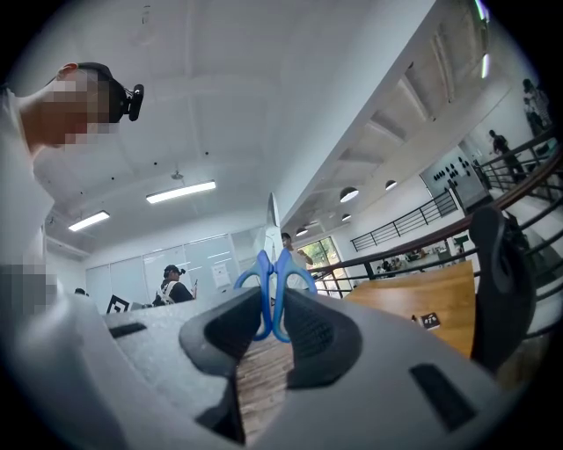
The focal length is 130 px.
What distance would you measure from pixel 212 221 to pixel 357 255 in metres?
7.890

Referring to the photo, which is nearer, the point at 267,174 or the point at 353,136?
the point at 353,136

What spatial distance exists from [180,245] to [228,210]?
1.364 m

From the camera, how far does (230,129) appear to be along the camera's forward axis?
2019 millimetres

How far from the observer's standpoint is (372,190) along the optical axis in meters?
5.702

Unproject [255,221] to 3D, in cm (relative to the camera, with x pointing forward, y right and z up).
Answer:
(322.1, -52.3, 5.5)

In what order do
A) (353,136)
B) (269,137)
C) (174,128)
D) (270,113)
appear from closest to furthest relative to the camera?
1. (353,136)
2. (174,128)
3. (270,113)
4. (269,137)

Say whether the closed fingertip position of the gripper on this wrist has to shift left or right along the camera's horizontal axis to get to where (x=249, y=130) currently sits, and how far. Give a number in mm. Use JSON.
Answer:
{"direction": "left", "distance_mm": 506}

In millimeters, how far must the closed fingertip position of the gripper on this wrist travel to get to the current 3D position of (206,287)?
2959

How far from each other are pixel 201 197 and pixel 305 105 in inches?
110.13

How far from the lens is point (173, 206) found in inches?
108.32

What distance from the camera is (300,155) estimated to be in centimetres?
176.3

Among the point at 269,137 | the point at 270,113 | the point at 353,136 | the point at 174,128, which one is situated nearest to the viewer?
the point at 353,136

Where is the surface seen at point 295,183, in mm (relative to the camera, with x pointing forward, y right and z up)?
(2059, 290, 655)

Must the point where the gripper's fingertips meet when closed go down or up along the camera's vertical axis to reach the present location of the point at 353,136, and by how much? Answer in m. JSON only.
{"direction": "up", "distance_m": 0.965}

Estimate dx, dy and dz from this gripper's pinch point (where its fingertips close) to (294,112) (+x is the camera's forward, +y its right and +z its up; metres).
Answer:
(1.458, 0.255, 1.661)

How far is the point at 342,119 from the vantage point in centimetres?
102.1

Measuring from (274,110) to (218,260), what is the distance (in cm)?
315.6

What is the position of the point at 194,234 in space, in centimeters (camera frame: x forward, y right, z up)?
(270.6, -183.7, -22.5)

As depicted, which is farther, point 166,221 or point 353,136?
point 166,221

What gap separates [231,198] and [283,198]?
4.947 feet

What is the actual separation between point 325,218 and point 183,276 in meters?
5.518

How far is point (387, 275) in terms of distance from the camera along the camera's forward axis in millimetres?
1071

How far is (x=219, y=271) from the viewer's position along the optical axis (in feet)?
8.501

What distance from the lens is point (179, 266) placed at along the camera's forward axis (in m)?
2.372

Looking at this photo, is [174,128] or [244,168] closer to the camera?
[174,128]

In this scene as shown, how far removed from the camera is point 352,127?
100.1cm
